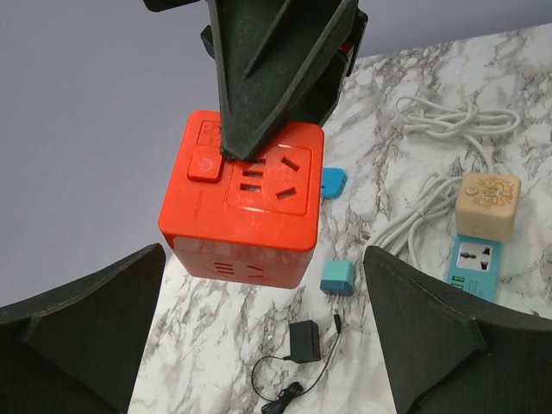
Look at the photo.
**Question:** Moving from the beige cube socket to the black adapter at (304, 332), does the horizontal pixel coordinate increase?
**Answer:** no

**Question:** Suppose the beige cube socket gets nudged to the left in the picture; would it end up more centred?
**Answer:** yes

